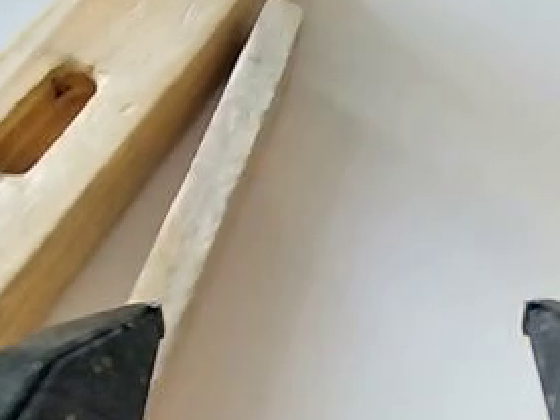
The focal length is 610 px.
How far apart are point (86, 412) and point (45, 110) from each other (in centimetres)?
7.2

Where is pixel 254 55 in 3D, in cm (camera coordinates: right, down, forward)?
(-0.5, -3.5, 15.0)

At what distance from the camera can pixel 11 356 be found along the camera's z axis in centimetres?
7.5

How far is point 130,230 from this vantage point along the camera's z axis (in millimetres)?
145

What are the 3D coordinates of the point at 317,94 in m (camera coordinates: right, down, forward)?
(0.011, -0.032, 0.175)

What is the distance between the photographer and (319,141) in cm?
16.8

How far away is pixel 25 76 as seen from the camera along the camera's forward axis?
0.13 meters

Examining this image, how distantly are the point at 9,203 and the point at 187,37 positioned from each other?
5.2cm

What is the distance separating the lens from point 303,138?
0.17 m

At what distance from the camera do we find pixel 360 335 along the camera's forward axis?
0.14 metres

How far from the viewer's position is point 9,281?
0.11m

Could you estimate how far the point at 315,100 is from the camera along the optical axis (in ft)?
0.57

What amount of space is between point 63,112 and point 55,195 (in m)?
0.02

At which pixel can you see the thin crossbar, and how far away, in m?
(212, 177), 0.135 m
